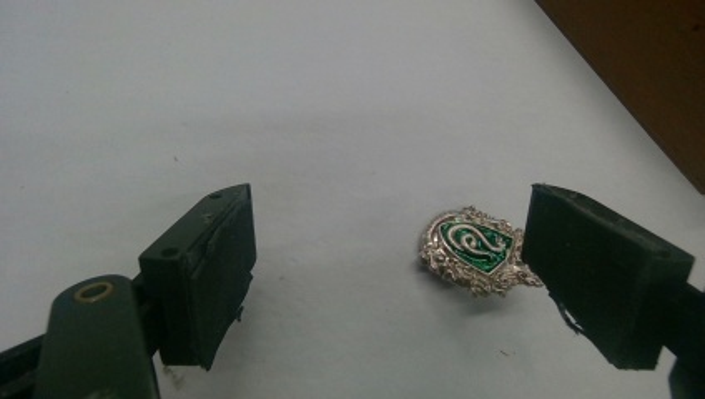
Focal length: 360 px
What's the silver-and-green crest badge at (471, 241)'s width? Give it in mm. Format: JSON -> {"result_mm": 41}
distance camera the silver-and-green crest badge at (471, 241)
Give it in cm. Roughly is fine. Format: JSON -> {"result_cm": 13}
